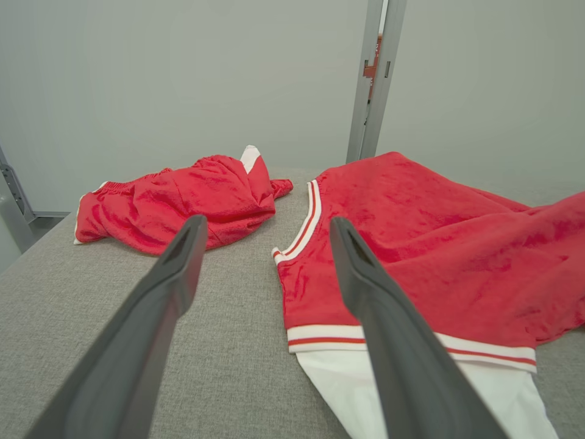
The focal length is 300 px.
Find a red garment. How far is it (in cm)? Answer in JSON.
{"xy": [138, 211], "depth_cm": 30.6}
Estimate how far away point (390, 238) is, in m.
0.273
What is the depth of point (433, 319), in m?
0.205
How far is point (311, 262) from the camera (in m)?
0.265
